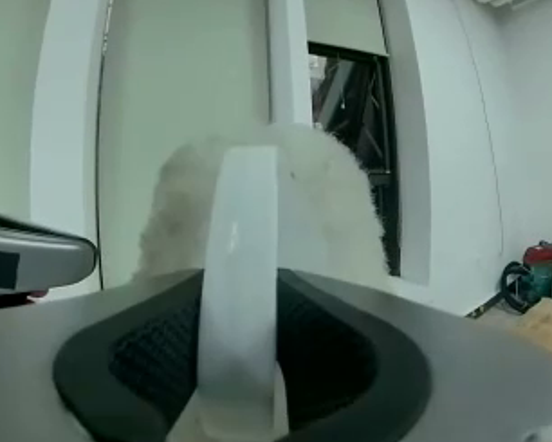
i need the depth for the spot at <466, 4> That's 148.0cm.
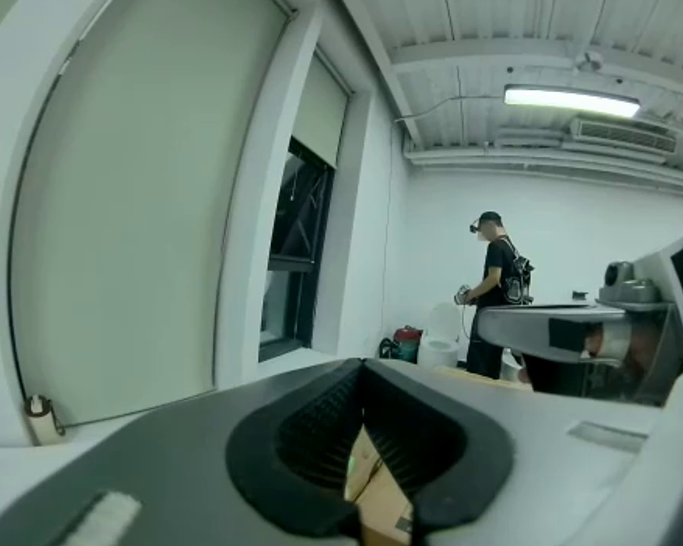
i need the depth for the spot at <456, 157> That's 231.5cm.
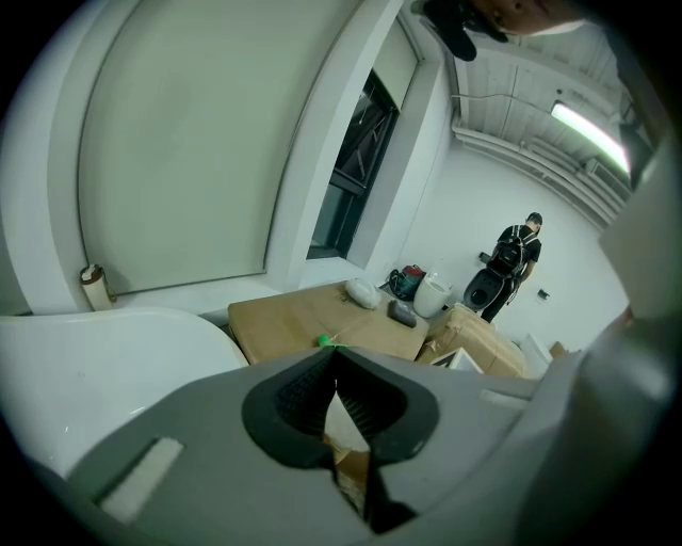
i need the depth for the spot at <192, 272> That's 54.8cm.
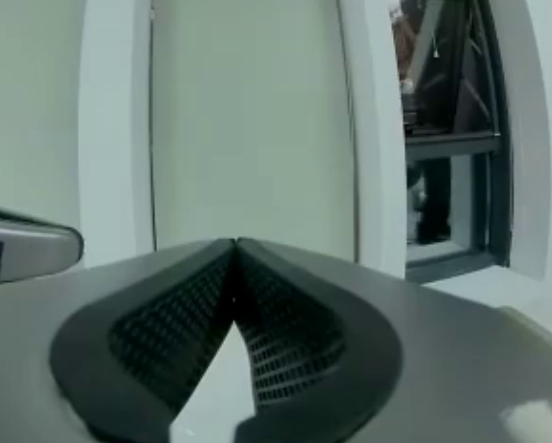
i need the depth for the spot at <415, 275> That's 143.4cm.
